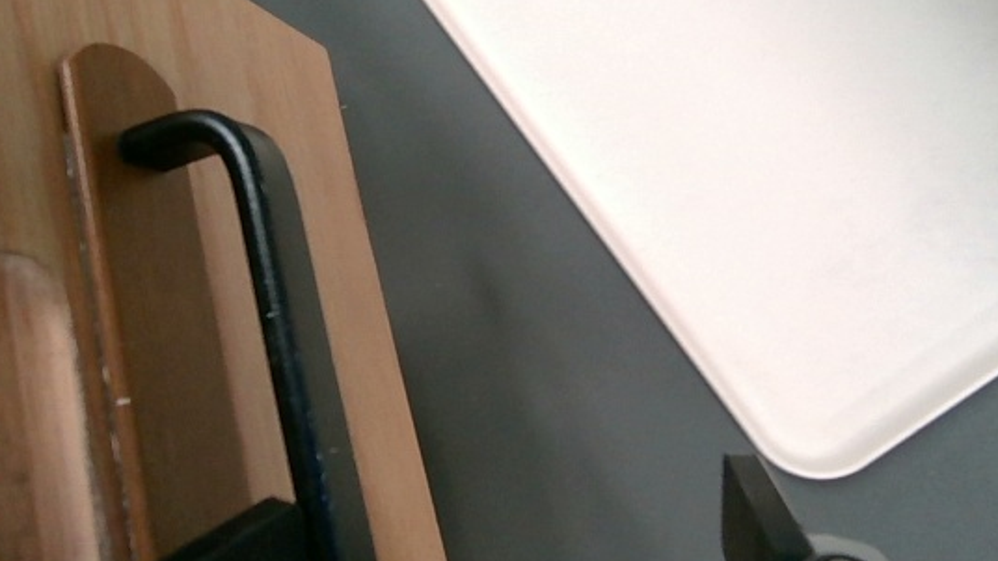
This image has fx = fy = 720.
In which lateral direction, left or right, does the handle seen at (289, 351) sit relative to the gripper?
left
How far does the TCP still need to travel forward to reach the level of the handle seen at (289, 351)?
about 1.8 centimeters
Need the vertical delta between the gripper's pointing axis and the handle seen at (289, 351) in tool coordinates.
up 2.0 centimeters
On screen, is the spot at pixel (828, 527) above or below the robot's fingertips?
below
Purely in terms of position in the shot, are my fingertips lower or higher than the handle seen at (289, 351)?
lower
